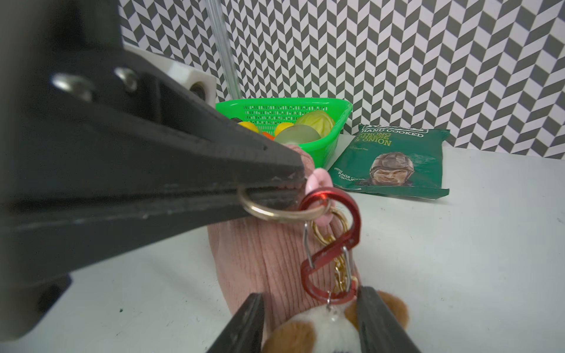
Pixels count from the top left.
**Question:** A time-of-flight sensor at the camera times light round trips. Which gives the shorter round trip: the dark green crisp packet @ (389,162) or the red clasp?
1: the dark green crisp packet
2: the red clasp
**Answer:** 2

**Question:** Which sideways error, left or right from the camera's view, does the gripper have when the dark green crisp packet @ (389,162) is the reference?
1: right
2: left
**Answer:** 2

**Question:** Does moving the dark green crisp packet @ (389,162) to the image centre require increasing its x-coordinate?
1: yes
2: no
**Answer:** 2

**Question:** With two side-by-side cameras at this spot, which would have the bigger pixel offset between views: the dark green crisp packet @ (389,162) or the red clasp?
1: the dark green crisp packet
2: the red clasp
**Answer:** 2

